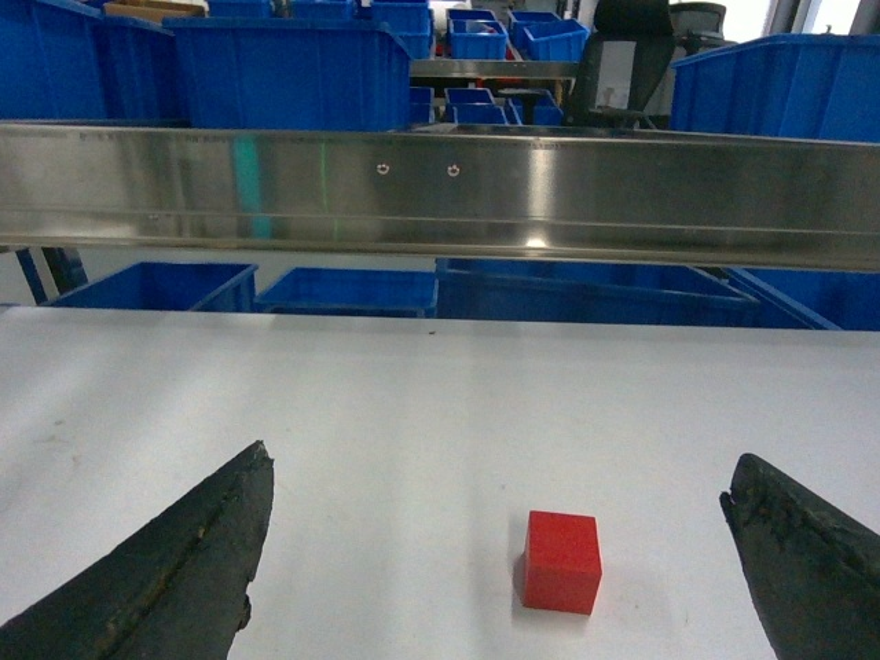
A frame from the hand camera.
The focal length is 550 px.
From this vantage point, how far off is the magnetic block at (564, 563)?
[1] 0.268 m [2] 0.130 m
[1] 0.268 m
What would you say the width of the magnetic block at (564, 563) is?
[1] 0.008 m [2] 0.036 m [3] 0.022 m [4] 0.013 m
[2] 0.036 m
